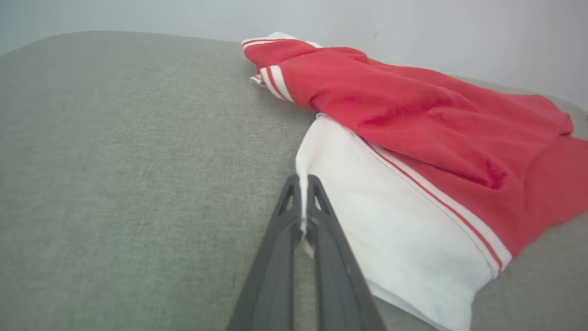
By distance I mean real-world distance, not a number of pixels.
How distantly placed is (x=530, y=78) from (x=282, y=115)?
0.82 meters

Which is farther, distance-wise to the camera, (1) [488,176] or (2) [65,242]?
(1) [488,176]

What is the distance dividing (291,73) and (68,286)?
0.646 ft

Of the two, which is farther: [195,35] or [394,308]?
[195,35]

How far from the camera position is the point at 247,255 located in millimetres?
126

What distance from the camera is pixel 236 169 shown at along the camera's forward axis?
159mm

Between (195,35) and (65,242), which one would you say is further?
(195,35)

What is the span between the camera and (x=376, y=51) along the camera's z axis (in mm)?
534

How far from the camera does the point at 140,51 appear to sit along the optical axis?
260 mm

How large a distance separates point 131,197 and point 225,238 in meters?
0.07

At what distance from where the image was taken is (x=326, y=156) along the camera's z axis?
0.530ft

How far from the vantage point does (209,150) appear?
0.17m

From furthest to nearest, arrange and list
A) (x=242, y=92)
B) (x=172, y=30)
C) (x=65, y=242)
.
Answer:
(x=172, y=30) → (x=242, y=92) → (x=65, y=242)

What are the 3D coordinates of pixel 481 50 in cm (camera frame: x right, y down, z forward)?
(46.9, -31.4, 54.2)

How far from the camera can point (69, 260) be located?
0.359 feet

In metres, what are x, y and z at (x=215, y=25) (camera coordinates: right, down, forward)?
(-0.171, -0.321, 0.469)

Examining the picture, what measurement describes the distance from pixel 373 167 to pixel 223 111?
0.14m

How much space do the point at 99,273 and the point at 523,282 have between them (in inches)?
10.11

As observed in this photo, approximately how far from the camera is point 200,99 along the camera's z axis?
0.20m

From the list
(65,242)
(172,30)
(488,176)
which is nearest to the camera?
(65,242)

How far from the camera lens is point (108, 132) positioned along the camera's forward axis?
164 mm

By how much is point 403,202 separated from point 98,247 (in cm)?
18.1

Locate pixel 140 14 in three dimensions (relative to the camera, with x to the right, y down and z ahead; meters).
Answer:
(-0.319, -0.330, 0.441)
